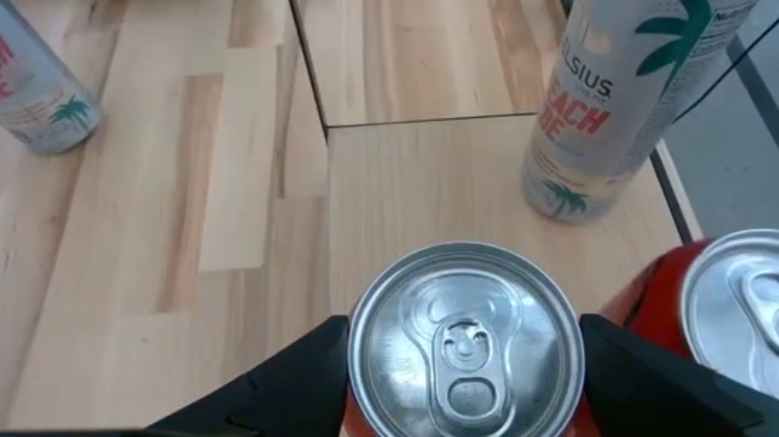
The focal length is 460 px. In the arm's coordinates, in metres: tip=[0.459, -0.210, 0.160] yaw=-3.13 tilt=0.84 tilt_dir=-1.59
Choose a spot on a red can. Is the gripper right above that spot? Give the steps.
Red can: at (463, 369)
Spot straight below the gripper: (471, 333)
Offset right in the picture ~ -0.003 m
Offset up in the picture ~ -0.010 m
Picture right, in the arm's axes = (cos(yaw), sin(yaw)) = (cos(-3.13), sin(-3.13)) = (-1.000, -0.012)
Picture up, in the arm's axes = (-sin(yaw), cos(yaw)) = (0.012, -1.000)
Move = offset right * picture right + offset up * picture up = -0.003 * (-1.000, -0.012) + (-0.010) * (0.012, -1.000) = (0.003, 0.010) m
Target = tip + move = (0.459, -0.210) + (0.003, 0.010) = (0.462, -0.200) m
Distance to move = sqrt(0.003**2 + 0.010**2) = 0.010 m
Lined up (within 0.02 m)? 0.010 < 0.02, so yes
